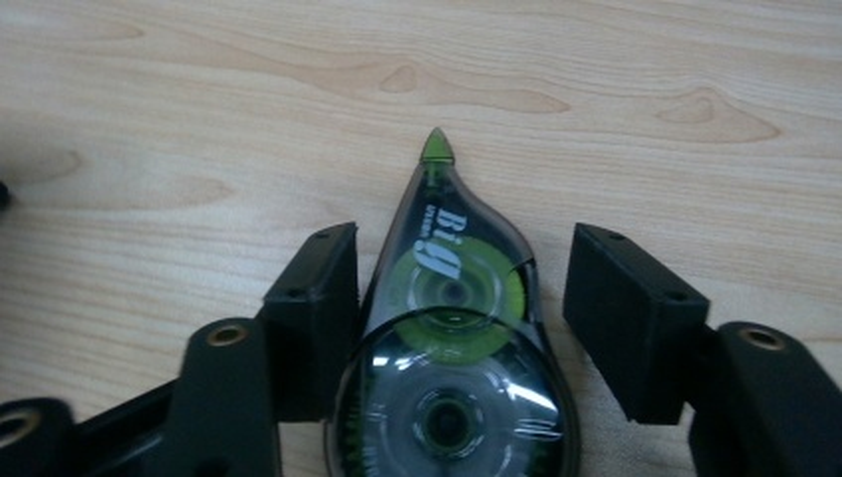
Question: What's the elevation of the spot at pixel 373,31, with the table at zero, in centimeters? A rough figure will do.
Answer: 0 cm

